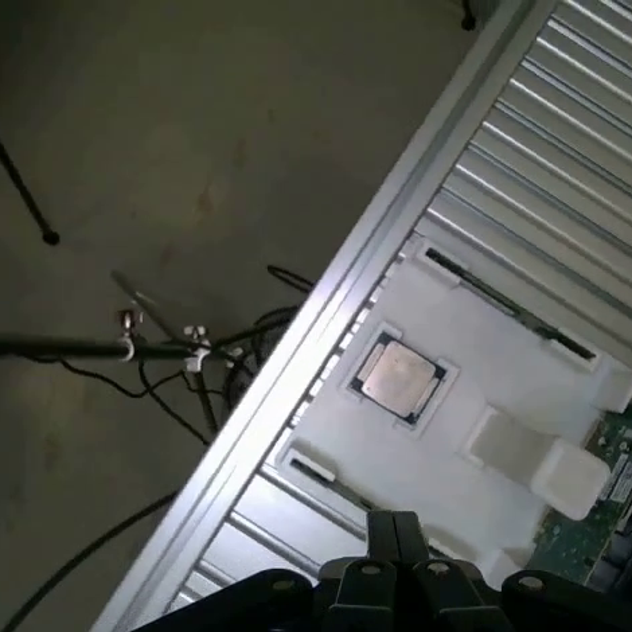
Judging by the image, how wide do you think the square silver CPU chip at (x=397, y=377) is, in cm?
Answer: Roughly 5.0 cm.
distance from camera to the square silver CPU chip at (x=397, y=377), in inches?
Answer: Roughly 14.0 in.
